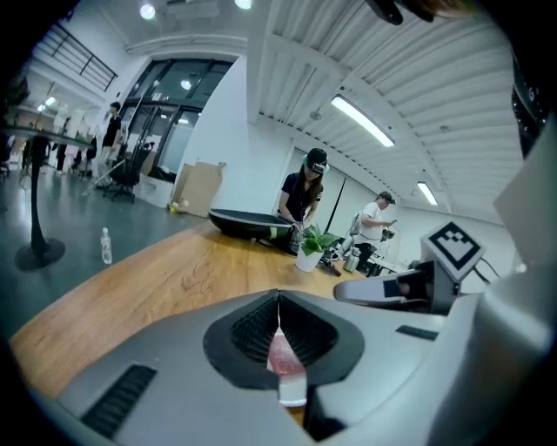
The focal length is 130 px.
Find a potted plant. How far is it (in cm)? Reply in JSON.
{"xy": [314, 244], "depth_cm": 48.7}
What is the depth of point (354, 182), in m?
3.549
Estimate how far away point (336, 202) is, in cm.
359.1
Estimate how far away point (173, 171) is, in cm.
271.6
